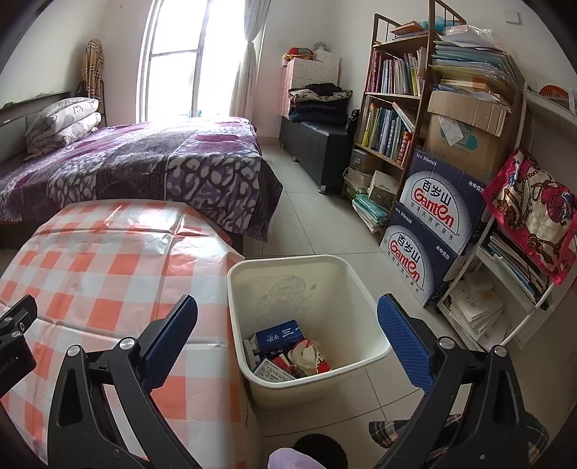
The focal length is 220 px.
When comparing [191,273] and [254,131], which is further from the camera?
[254,131]

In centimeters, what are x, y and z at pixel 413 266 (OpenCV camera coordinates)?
(46.6, 11.4, 73.1)

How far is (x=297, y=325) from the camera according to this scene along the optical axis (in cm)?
48.5

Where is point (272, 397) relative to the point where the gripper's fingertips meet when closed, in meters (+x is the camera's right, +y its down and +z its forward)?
(-0.026, 0.214, 0.147)

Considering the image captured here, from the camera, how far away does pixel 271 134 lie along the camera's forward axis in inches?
96.58

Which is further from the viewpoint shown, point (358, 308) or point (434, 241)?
point (434, 241)

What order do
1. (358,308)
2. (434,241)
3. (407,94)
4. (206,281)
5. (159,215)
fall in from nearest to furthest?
(206,281)
(358,308)
(159,215)
(434,241)
(407,94)

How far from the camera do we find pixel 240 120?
1.51 meters

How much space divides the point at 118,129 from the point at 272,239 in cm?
165.8

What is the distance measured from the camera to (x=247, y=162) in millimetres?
613

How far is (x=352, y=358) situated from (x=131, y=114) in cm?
304.9

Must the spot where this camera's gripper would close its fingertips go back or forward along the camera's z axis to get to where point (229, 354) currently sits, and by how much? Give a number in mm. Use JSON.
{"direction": "forward", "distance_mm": 112}

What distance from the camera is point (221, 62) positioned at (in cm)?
190.3

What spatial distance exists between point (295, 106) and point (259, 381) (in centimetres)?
189.9

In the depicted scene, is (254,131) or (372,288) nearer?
(372,288)

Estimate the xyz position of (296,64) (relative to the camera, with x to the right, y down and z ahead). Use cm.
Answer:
(7.2, -157.4, 159.6)

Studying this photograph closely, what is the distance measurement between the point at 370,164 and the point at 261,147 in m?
1.52

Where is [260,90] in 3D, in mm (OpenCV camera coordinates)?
(-322, -1640, 2114)

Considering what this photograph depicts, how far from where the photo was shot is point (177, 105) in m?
2.10

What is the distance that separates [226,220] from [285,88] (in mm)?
1995

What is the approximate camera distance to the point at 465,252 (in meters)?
0.54

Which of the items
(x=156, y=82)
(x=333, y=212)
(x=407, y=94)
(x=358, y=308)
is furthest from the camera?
(x=156, y=82)

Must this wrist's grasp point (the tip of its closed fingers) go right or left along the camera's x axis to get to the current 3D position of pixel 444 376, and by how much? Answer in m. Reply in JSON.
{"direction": "right", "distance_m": 0.047}

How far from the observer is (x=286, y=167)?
1.77m

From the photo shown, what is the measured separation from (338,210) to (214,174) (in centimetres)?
80.4

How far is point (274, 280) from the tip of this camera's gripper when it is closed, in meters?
0.29

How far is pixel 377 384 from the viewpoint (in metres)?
0.44
